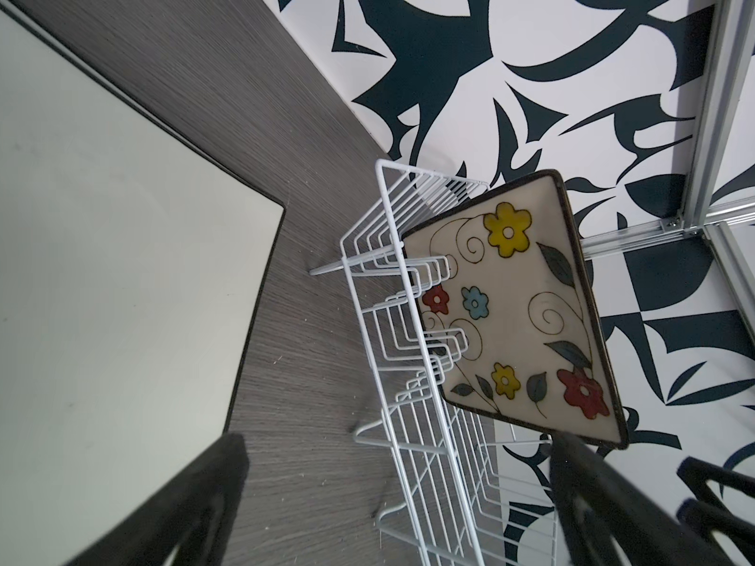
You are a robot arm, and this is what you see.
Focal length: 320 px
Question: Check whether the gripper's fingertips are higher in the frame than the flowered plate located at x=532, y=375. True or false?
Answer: False.

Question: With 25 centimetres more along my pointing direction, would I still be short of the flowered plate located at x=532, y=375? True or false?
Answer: False

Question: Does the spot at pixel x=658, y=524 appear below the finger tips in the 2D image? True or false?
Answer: True.

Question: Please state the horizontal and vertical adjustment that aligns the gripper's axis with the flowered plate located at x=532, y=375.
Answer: To center the flowered plate located at x=532, y=375 on the tool axis, the gripper moves 13.3 centimetres right and 12.9 centimetres down.

